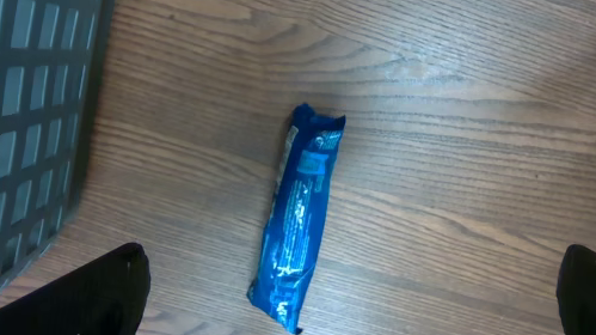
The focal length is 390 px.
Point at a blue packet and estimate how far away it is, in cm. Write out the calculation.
Position in the image: (294, 227)
Endpoints: (272, 317), (318, 116)
Span in pixels = sqrt((318 - 272)^2 + (317 - 116)^2) = 206 px
Real span: about 17.2 cm
Depth = focal length * real span / span in pixels = 390 * 17.2 / 206 = 32.6 cm
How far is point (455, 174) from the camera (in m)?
0.348
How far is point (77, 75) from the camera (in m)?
0.267
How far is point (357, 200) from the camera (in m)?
0.348
